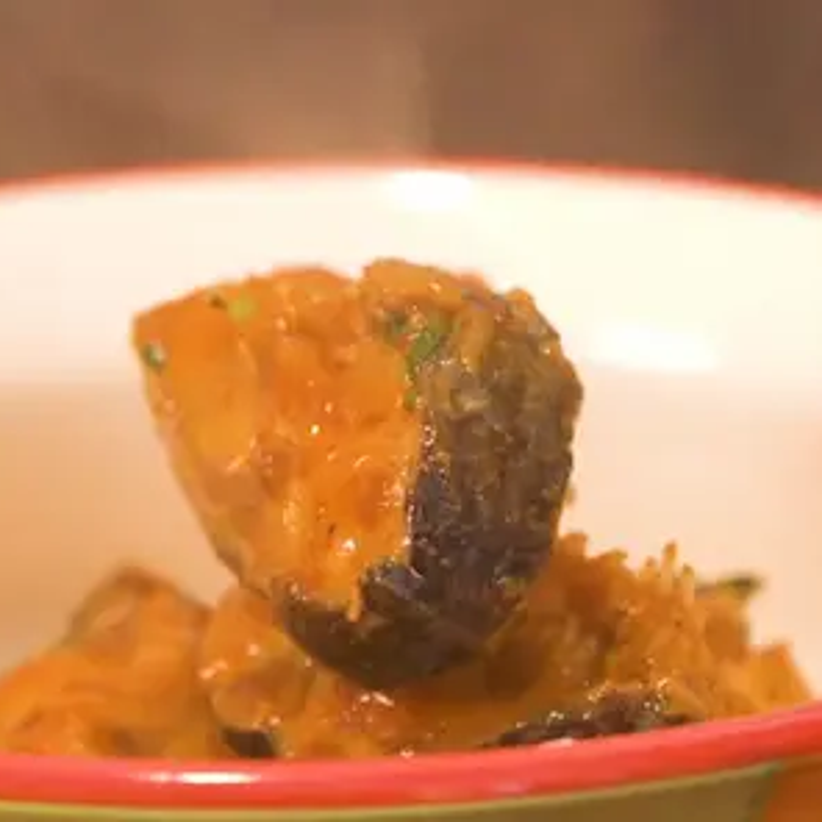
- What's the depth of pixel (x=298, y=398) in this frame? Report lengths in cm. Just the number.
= 37.7
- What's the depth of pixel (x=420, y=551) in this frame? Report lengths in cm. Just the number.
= 34.9
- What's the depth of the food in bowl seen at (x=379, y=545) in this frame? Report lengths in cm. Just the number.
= 35.3
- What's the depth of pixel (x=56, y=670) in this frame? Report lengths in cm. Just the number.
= 42.3
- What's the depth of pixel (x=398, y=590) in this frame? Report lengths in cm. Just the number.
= 34.9
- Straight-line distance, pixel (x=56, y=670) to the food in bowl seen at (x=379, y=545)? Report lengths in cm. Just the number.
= 8.3
